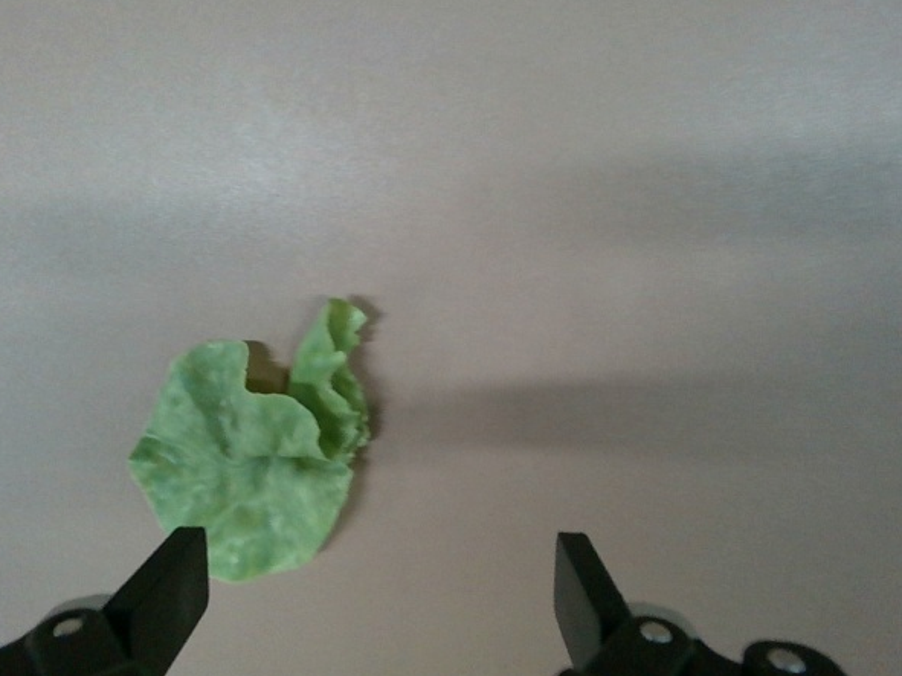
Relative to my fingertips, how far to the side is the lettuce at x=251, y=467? Left 6.8 cm
